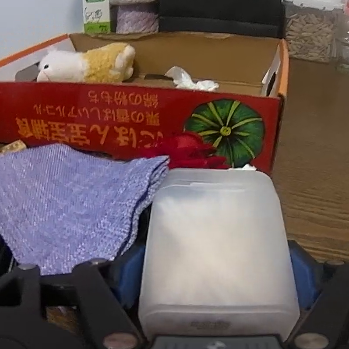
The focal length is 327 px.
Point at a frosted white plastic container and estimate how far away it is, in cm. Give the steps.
Pixel: (217, 243)
Opposite edges: (145, 252), (290, 253)
Span in pixels = √((290 − 145)² + (253 − 252)²) = 145 px
True span ≈ 5.3 cm
Distance from the camera = focal length × true span ÷ span in pixels = 327 × 5.3 ÷ 145 = 12.0 cm
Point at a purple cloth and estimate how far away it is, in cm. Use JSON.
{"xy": [64, 203], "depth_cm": 19.0}
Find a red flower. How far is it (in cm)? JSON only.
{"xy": [191, 150], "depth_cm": 21.1}
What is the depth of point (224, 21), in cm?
60.6
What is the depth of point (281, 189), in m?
0.249
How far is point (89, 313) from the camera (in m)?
0.065
